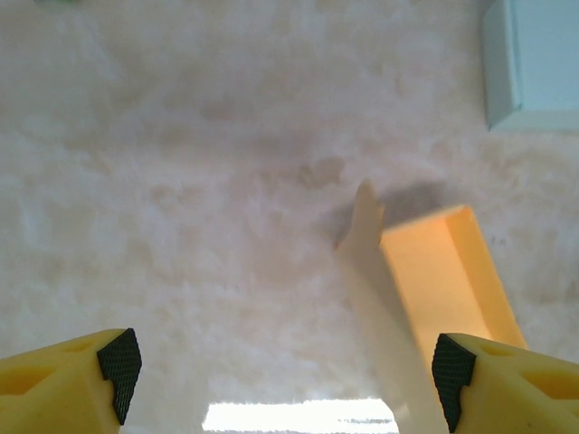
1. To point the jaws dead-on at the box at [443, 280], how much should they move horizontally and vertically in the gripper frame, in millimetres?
136 mm to the right; 109 mm down
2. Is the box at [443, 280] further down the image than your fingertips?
no
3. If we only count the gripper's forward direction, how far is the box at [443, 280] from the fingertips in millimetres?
183 mm
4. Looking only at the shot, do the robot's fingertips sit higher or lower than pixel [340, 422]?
higher
